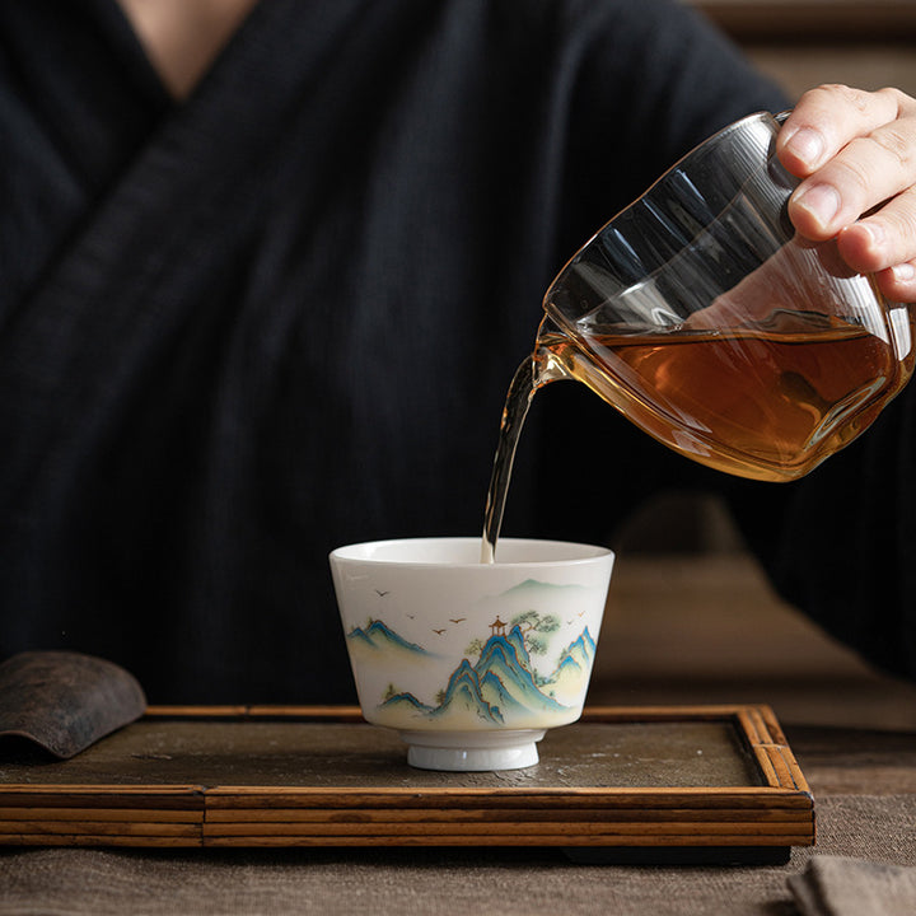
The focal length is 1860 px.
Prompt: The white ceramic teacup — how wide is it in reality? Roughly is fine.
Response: Around 3 in, I'd say.

